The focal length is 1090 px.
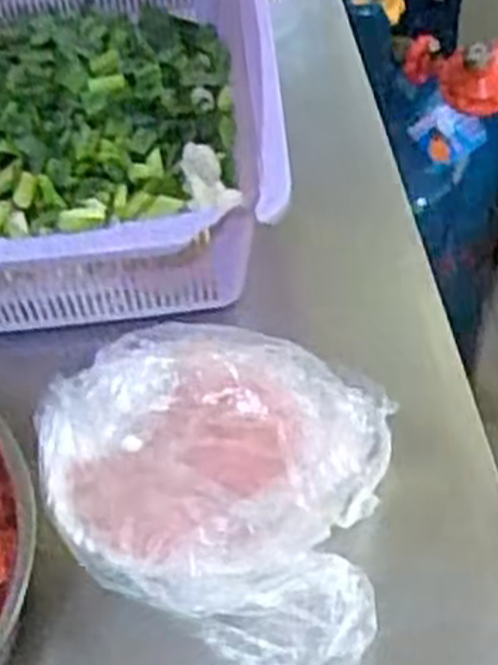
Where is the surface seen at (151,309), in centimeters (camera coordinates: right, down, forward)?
(-6.0, -1.4, 68.1)

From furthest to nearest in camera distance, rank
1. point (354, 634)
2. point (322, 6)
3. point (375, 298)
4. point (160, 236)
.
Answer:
point (375, 298)
point (322, 6)
point (160, 236)
point (354, 634)

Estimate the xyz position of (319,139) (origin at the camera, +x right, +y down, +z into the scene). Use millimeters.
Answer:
(66, -180, 1050)

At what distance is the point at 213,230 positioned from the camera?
627mm

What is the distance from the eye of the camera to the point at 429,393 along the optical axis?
4.197ft

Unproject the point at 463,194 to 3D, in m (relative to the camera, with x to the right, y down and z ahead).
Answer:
(0.244, -0.156, 1.263)

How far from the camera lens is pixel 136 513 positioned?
0.54m

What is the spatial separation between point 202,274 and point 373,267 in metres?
0.55

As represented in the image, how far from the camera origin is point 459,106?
1.18 metres

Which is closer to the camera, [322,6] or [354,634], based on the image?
[354,634]

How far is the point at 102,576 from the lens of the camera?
20.38 inches

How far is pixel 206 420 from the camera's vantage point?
0.56 meters

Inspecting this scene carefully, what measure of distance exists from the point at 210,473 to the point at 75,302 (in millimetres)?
178

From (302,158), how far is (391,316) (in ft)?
0.79

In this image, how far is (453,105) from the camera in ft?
3.86

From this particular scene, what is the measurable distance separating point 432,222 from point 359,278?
0.485 ft

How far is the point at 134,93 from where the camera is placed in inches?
29.63

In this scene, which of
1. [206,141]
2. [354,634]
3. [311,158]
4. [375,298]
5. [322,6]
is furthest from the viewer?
[375,298]

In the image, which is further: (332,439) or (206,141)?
(206,141)

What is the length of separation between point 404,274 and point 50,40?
53.0 centimetres

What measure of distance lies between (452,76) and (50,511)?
77.0 cm

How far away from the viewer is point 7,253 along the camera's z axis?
59.7 centimetres

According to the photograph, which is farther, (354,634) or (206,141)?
(206,141)
